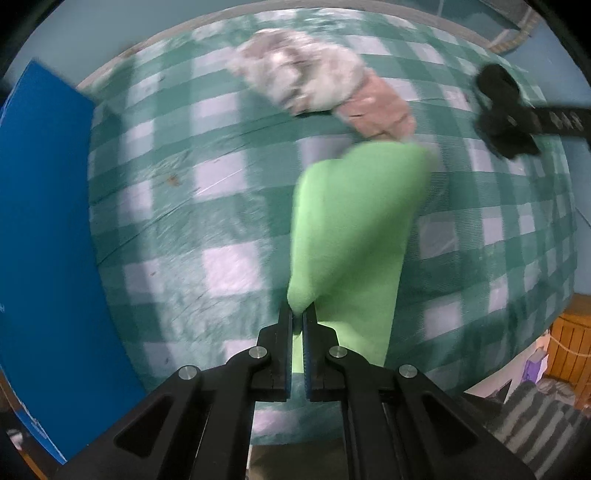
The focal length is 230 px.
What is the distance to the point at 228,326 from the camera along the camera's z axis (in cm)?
14.2

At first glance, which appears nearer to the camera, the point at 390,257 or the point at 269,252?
the point at 390,257

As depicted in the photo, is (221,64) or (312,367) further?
(221,64)

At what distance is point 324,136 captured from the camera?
0.14 metres

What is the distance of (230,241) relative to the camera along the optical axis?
0.464ft

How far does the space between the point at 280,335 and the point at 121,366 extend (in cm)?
15.7

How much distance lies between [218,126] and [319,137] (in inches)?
2.88

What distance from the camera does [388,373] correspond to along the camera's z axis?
66 millimetres

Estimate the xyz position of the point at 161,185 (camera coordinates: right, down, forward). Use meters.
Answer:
(-0.097, -0.047, 0.141)

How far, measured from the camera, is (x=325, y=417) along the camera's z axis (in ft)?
0.46

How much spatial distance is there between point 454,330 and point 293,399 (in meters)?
0.14

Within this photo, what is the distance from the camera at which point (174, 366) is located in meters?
0.14

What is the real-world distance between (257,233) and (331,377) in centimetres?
9.9

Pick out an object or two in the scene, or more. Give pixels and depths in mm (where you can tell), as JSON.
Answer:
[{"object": "blue board", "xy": [41, 240]}, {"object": "wooden crate", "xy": [574, 346]}, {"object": "sock", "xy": [502, 115]}, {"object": "rolled grey-and-pink patterned cloth", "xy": [318, 81]}, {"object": "green-checked tablecloth", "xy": [185, 207], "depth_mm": 142}, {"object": "bright green cloth", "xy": [355, 229]}]

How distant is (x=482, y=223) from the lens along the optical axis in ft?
0.46

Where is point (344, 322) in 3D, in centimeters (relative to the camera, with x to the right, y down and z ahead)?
(3.0, 4.4, 12.9)

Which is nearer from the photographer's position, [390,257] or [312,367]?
[312,367]

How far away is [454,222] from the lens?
14.1cm
